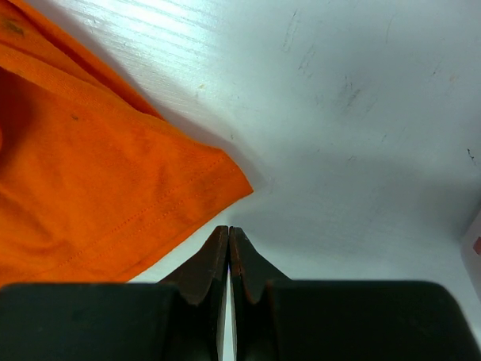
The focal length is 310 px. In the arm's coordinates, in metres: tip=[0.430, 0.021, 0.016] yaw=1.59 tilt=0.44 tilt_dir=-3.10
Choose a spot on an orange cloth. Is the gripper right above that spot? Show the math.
Orange cloth: pixel (92, 186)
Spot straight below the gripper: (228, 222)
Offset right in the image ≈ -0.064 m
Offset up in the image ≈ 0.022 m
Image right, in the arm's axes = (cos(yaw), sin(yaw)) = (cos(1.59), sin(1.59)) = (-0.019, 1.000)
Image up, in the arm's axes = (-sin(yaw), cos(yaw)) = (-1.000, -0.019)
Move = offset right × image right + offset up × image up = -0.064 × (-0.019, 1.000) + 0.022 × (-1.000, -0.019) = (-0.021, -0.064) m
New position = tip + move = (0.430, 0.021) + (-0.021, -0.064) = (0.409, -0.043) m
Distance to move = √((-0.021)² + (-0.064)²) = 0.067 m
Lined up (within 0.02 m)? 0.067 ≥ 0.02, so no
